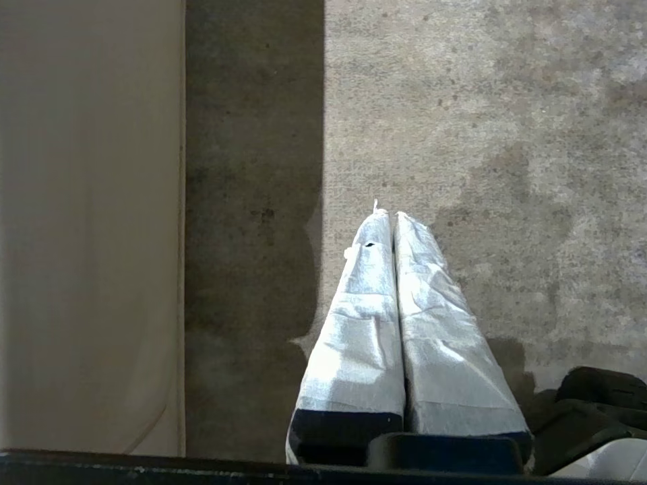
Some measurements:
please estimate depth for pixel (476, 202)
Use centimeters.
about 57.6 centimeters
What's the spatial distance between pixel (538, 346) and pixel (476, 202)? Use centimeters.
about 21.5 centimeters
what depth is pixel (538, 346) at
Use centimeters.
about 57.7 centimeters
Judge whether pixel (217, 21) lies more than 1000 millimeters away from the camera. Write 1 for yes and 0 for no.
0
